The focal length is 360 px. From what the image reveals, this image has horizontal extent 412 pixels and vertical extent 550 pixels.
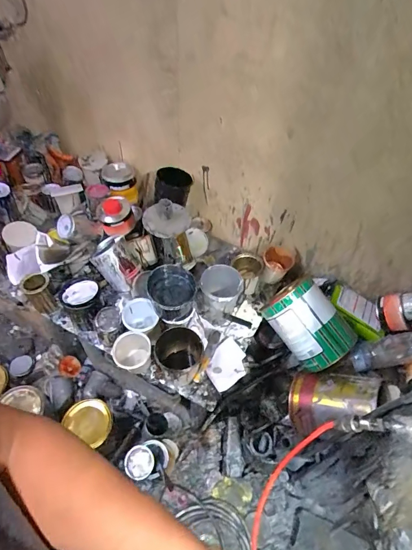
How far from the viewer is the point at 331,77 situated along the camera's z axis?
0.706 metres

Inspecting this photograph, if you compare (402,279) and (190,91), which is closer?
(190,91)

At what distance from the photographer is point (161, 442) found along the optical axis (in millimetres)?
1212

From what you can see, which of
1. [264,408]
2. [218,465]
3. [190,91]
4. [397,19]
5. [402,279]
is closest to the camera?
[397,19]

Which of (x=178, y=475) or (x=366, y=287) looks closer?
(x=366, y=287)

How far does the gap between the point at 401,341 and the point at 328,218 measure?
39.3 cm

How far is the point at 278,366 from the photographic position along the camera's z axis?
3.749 ft

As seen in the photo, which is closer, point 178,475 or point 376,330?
point 376,330

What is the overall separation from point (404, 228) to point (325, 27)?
1.625ft

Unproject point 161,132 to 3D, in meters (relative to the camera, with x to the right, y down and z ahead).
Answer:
(-0.134, -0.425, 1.067)

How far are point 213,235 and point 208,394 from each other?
53.4 centimetres

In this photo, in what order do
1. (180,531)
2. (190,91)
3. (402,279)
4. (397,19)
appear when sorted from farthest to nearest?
(402,279), (190,91), (397,19), (180,531)

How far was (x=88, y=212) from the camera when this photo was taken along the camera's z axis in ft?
3.722

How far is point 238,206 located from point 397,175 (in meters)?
0.438

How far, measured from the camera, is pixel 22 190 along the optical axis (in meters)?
1.200

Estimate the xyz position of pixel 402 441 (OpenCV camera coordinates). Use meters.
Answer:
(0.275, 0.234, 0.500)

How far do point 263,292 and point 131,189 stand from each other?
544 millimetres

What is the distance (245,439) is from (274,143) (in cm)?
93.5

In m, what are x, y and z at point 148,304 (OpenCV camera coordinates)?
(-0.154, 0.077, 0.946)

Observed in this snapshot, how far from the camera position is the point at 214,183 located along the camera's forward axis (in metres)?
1.083

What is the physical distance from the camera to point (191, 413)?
4.130 ft

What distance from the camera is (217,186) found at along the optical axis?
108.9cm

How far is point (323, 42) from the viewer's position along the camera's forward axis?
0.674 metres
